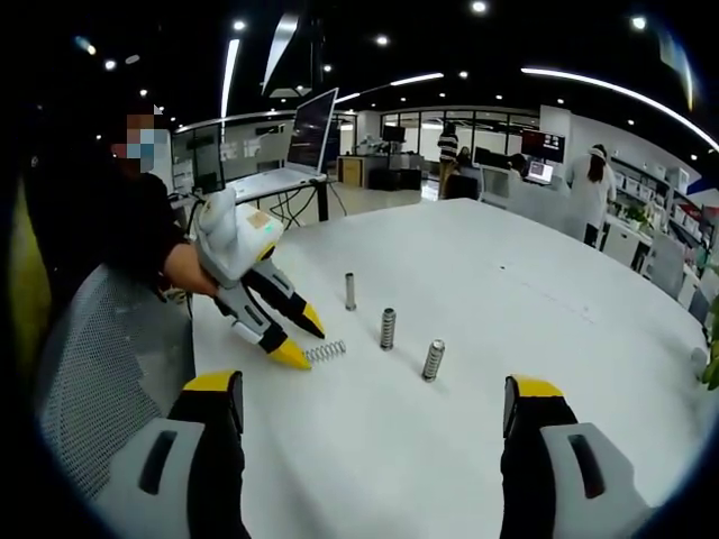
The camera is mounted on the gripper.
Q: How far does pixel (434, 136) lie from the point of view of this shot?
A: 511.9cm
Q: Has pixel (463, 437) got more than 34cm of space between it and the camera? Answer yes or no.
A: No
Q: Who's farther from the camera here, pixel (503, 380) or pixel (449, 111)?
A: Pixel (449, 111)
